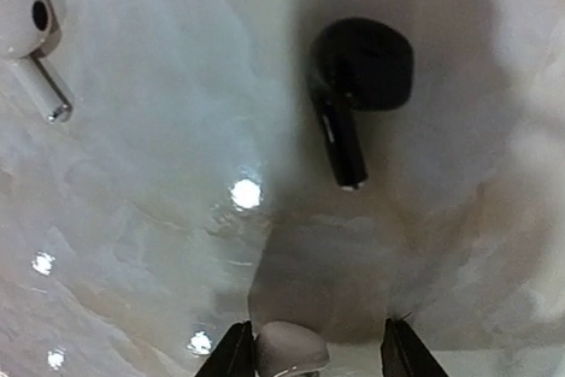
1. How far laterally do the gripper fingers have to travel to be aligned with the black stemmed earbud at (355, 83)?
Right 0.005 m
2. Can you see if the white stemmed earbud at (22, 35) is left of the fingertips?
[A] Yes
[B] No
A
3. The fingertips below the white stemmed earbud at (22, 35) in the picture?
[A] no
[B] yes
B
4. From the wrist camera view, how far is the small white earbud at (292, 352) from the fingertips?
0.007 m
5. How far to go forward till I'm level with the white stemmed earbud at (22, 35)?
0.010 m
